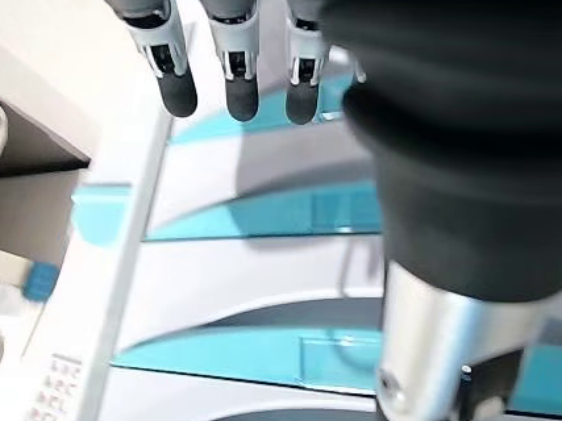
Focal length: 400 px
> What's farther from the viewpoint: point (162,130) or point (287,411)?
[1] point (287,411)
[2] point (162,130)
[2] point (162,130)
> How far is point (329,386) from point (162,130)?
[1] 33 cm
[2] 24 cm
[1] 33 cm
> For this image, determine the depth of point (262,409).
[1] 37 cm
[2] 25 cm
[2] 25 cm
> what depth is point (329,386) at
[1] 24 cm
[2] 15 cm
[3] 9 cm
[1] 24 cm
